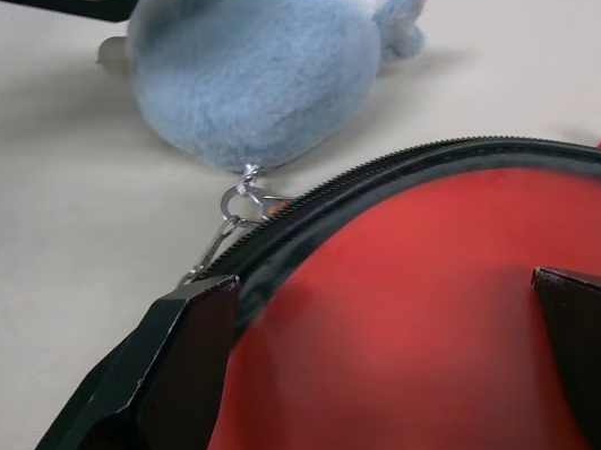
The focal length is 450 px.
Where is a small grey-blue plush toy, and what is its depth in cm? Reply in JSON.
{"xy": [255, 61], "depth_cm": 13.6}
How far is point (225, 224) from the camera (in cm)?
14.8
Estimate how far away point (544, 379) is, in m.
0.093
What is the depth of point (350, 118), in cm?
15.7
